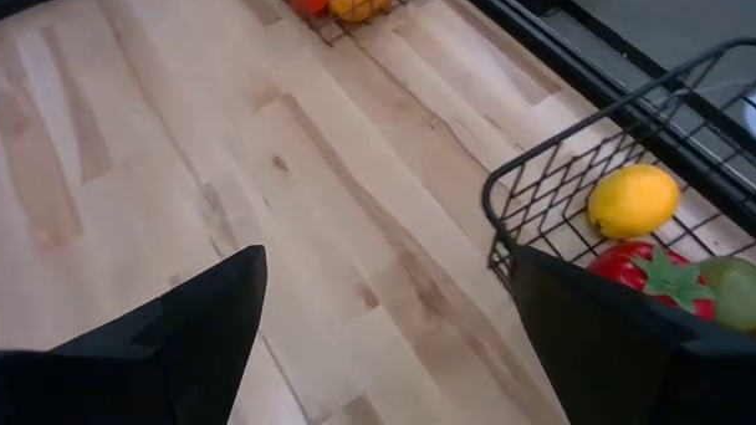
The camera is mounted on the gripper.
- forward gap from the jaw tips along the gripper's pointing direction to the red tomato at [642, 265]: 12.0cm.
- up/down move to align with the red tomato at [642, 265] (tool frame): Down: 6.9cm.
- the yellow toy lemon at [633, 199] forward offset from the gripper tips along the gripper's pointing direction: 17.1cm.
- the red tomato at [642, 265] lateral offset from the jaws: Right: 16.3cm.
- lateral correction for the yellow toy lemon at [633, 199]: Right.
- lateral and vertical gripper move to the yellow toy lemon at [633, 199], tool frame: Right: 18.4cm, down: 4.5cm.
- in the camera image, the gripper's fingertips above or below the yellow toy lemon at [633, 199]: Below.
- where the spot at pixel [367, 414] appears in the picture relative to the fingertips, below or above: Below.
